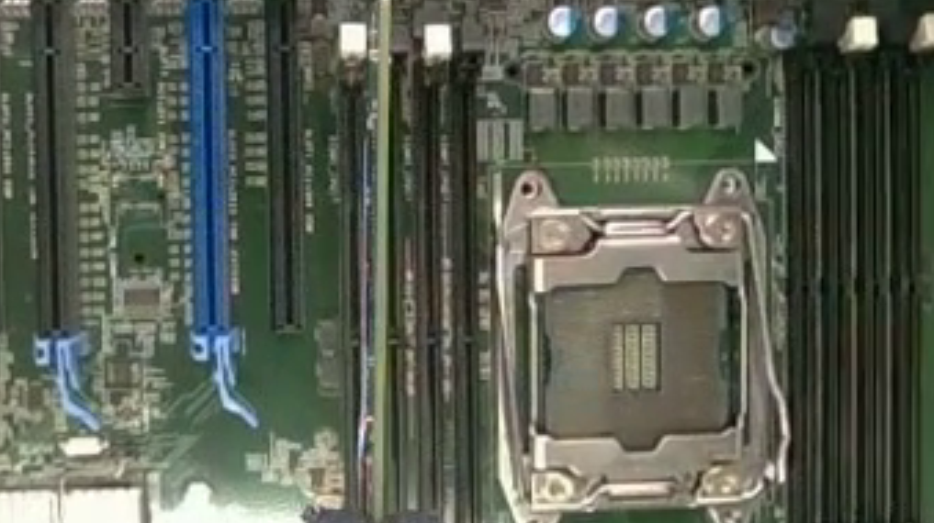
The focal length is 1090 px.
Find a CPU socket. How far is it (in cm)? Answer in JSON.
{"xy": [643, 400], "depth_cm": 29.9}
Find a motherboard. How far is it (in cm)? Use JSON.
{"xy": [243, 191], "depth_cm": 29.5}
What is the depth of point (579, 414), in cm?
29.9
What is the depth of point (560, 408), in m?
0.298
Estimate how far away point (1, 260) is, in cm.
29.2
